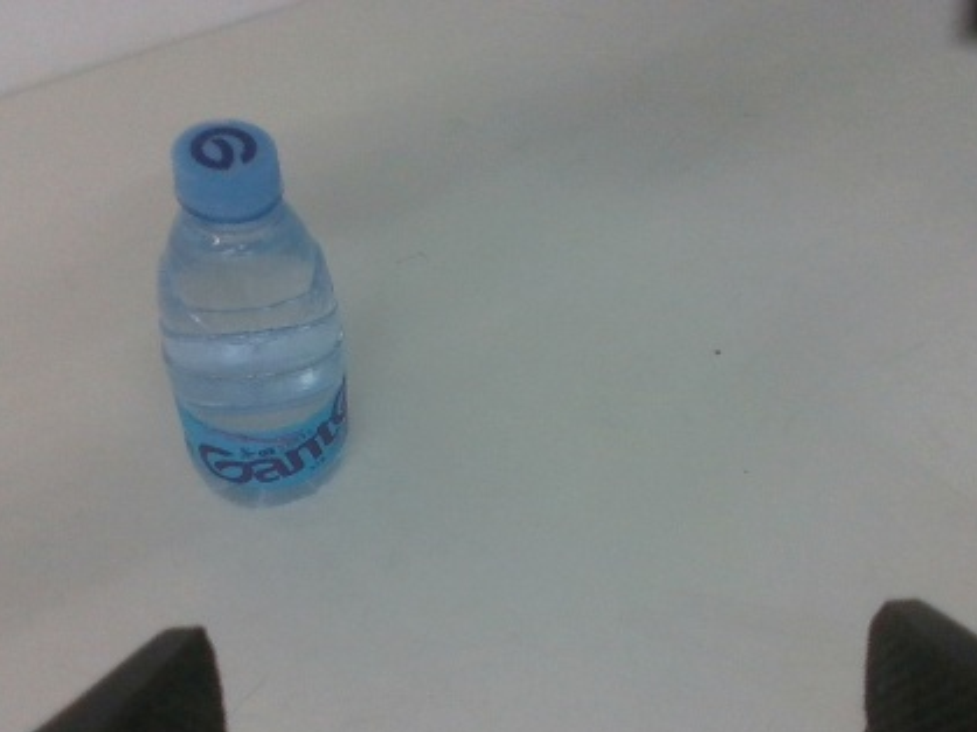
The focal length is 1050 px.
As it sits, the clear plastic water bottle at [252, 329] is 0.167 metres tall.
